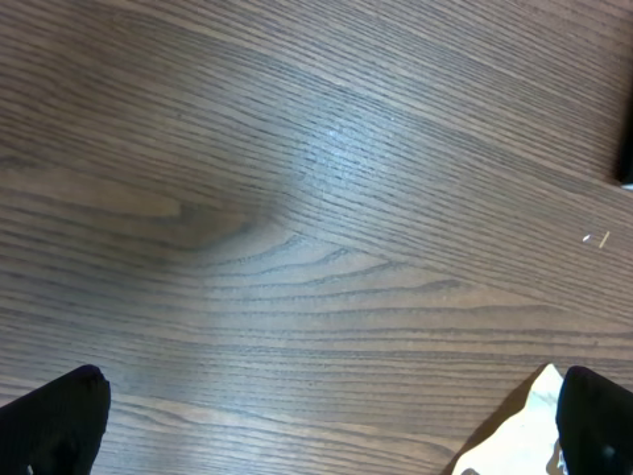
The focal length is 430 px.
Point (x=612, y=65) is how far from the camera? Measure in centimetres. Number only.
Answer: 28.1
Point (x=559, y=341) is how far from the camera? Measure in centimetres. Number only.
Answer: 32.6
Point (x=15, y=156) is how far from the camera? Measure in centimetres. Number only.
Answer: 21.9
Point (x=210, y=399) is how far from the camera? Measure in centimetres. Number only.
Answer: 27.3
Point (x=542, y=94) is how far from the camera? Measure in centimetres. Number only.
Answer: 27.5
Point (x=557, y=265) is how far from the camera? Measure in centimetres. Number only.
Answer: 30.9
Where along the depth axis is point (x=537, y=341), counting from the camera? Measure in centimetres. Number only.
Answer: 32.1
